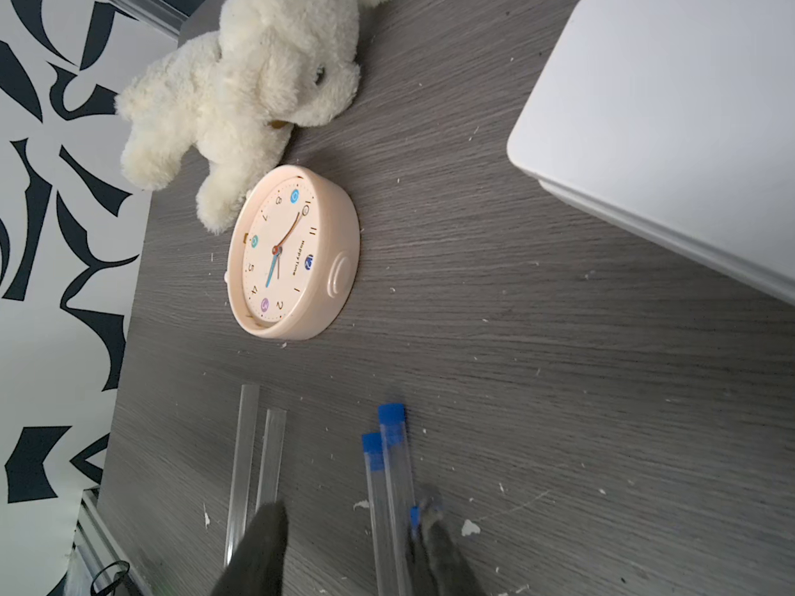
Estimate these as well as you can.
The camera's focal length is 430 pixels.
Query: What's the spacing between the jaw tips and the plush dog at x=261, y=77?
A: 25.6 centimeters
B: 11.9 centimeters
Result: A
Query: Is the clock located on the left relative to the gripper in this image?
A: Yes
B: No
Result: A
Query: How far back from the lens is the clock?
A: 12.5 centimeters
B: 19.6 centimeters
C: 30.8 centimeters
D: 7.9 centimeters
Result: C
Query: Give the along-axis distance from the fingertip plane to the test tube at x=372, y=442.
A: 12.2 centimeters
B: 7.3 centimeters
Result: A
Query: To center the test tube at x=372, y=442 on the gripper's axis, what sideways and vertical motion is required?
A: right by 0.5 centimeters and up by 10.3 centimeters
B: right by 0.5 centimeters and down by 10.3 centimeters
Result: B
